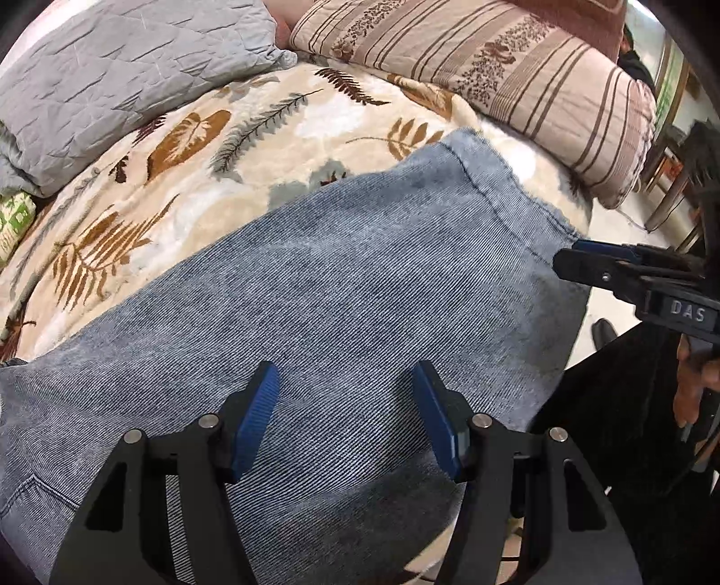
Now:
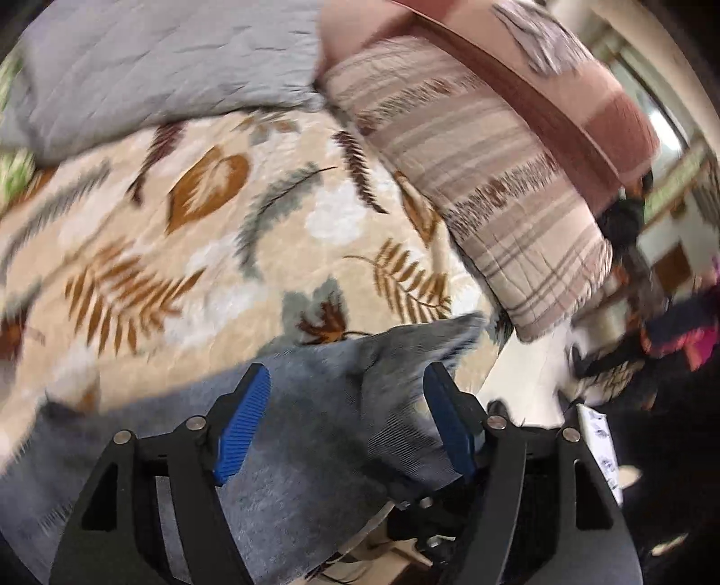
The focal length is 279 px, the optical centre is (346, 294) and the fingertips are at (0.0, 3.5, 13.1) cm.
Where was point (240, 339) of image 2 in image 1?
[208, 234]
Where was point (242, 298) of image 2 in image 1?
[208, 197]
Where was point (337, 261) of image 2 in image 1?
[338, 147]
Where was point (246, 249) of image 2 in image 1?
[222, 161]
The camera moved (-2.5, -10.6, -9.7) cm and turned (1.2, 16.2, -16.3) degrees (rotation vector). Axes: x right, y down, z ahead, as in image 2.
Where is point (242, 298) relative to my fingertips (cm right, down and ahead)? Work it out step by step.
Match in image 1: (208, 197)
Lens distortion: too large to triangulate
Depth ≈ 25.0 cm
Right of the camera ≈ -9.8 cm
Down from the camera ≈ 0.3 cm
Offset = (right, down, depth) - fingertips = (-9.8, 0.3, 25.0) - (0.0, 3.5, 13.1) = (-9.8, -3.2, 11.9) cm
Is that point where the fingertips would close? no
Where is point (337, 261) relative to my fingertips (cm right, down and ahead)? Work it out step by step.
Match in image 1: (338, 147)
Lens distortion: too large to triangulate
Depth ≈ 34.0 cm
Right of the camera = (x - centre x) · depth / focal length = (337 - 346) · 34.0 / 279 = -1.1 cm
Down from the camera = (y - centre y) · depth / focal length = (261 - 294) · 34.0 / 279 = -4.0 cm
Offset = (right, down, depth) - fingertips = (-1.1, -4.0, 34.0) - (0.0, 3.5, 13.1) = (-1.1, -7.5, 20.9) cm
Is that point where the fingertips would close? no
